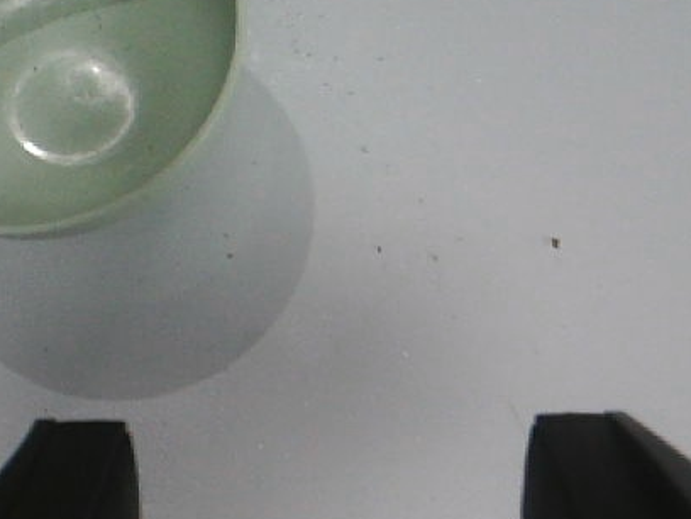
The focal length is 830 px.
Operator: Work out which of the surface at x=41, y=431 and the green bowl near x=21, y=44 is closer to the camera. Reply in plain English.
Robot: Of the green bowl near x=21, y=44 and the surface at x=41, y=431, the one nearer the lens is the surface at x=41, y=431.
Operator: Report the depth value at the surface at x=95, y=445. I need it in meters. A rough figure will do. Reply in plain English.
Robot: From the viewpoint of this photo, the surface at x=95, y=445 is 0.10 meters away.
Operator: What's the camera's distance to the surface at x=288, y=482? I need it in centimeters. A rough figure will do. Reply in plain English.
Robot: Looking through the camera, the surface at x=288, y=482 is about 28 centimeters away.
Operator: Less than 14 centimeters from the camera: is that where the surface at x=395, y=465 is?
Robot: no
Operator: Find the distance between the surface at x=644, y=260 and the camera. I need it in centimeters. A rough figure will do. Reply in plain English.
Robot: The depth of the surface at x=644, y=260 is 30 centimeters.
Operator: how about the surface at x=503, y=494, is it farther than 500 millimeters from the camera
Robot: no
